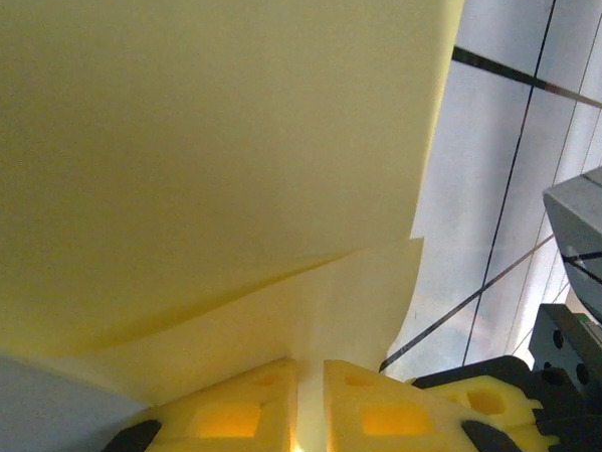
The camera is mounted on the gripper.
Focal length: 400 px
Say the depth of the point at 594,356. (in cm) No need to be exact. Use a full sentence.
From the viewpoint of this photo, the point at 594,356 is 12 centimeters away.
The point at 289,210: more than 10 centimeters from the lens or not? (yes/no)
No
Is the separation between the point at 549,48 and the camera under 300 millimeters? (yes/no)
Yes
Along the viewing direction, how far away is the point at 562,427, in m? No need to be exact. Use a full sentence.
From the lens, the point at 562,427 is about 0.11 meters away.
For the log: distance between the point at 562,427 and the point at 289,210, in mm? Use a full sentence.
A string stretched from the point at 562,427 to the point at 289,210 would measure 98 millimeters.
